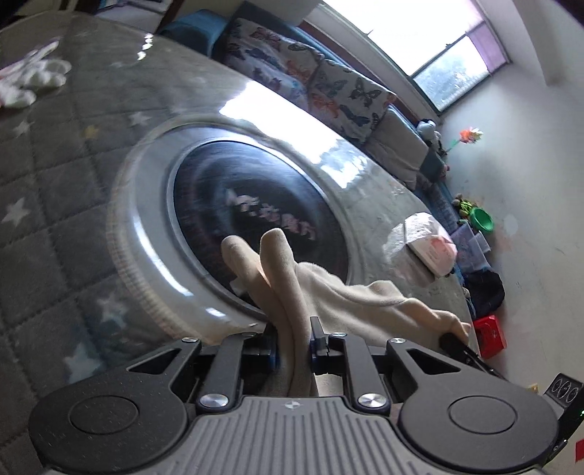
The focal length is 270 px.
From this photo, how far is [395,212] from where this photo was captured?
536 mm

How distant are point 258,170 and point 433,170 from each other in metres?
2.535

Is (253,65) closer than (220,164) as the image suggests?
No

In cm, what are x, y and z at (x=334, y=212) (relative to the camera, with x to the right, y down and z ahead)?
(5.8, -6.1, 36.9)

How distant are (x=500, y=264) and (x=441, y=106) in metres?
1.799

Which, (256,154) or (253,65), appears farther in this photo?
(253,65)

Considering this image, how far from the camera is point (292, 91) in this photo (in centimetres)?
133.8

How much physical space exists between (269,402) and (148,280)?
14.0 centimetres

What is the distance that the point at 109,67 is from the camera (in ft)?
0.725

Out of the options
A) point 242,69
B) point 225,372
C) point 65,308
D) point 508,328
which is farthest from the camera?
point 508,328

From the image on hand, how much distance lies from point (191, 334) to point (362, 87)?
195.0 cm

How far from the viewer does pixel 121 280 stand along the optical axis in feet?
0.495

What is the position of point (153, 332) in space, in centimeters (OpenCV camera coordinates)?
(-8.9, 4.8, 15.0)

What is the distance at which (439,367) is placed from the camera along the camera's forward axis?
0.075m

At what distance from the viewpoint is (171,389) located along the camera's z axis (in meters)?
0.063

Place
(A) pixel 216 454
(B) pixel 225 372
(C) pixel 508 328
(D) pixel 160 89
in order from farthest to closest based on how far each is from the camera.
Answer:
(C) pixel 508 328 → (D) pixel 160 89 → (B) pixel 225 372 → (A) pixel 216 454

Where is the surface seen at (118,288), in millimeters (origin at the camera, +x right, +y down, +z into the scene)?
(-113, 21, 147)

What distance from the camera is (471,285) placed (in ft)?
5.844

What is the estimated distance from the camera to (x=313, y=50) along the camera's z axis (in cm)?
134.7

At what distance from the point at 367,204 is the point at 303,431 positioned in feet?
1.460

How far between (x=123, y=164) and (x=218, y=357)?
7.77 inches

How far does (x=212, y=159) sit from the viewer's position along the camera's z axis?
267mm

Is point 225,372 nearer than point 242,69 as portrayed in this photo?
Yes
